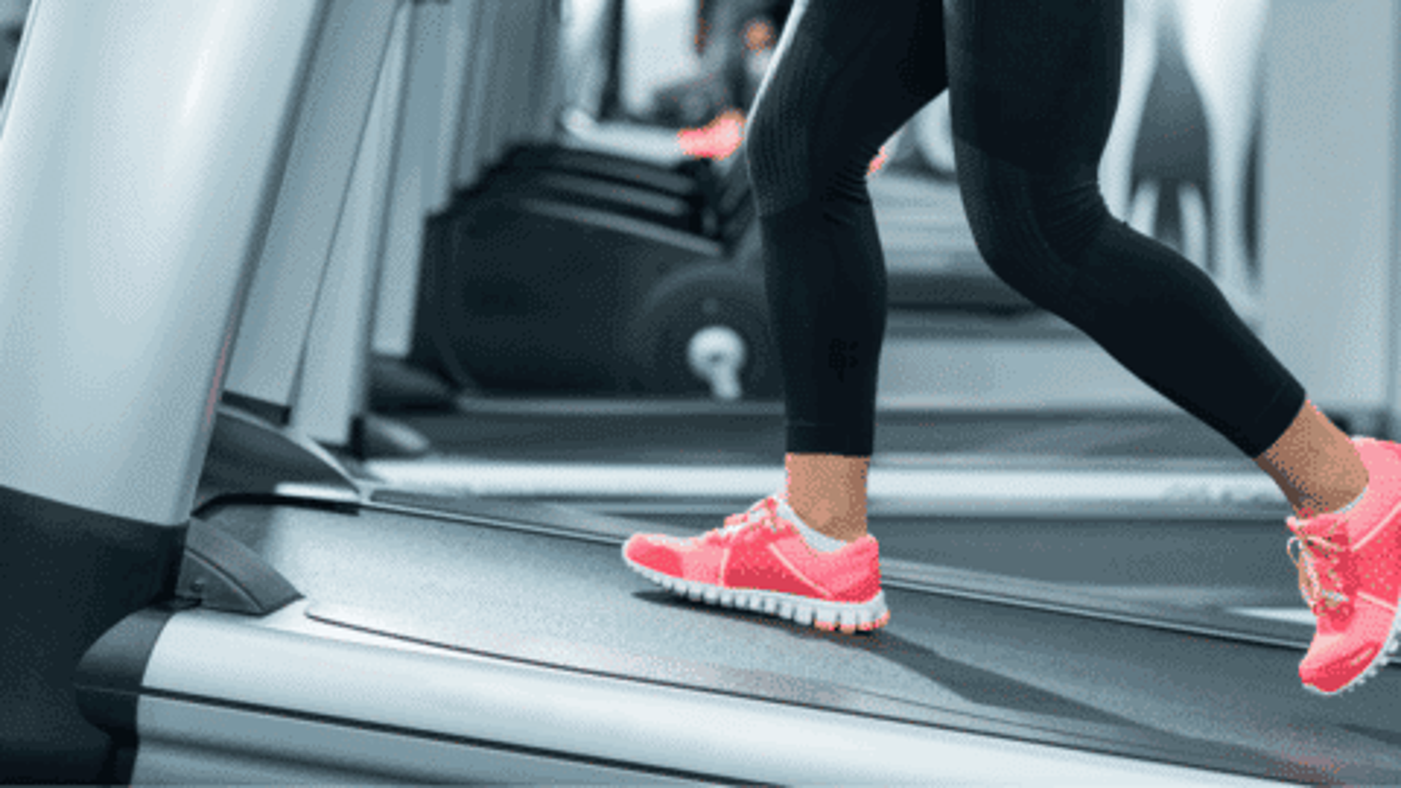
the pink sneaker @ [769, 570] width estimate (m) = 0.1
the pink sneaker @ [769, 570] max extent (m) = 0.3
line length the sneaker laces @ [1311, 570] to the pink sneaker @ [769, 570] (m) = 0.5
